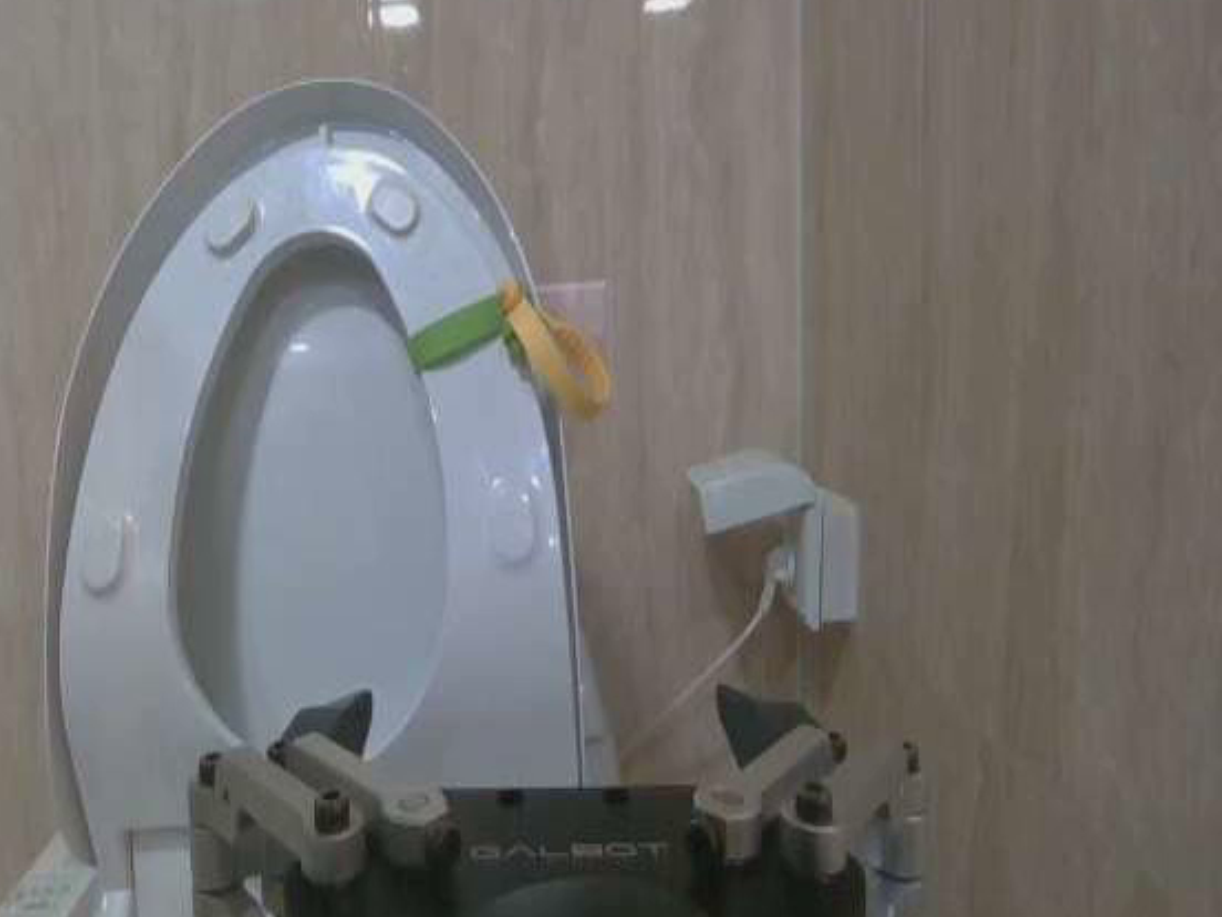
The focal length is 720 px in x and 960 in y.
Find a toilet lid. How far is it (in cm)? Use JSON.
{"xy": [299, 519], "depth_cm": 59.0}
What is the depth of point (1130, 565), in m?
0.396
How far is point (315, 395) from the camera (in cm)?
59.6
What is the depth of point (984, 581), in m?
0.523
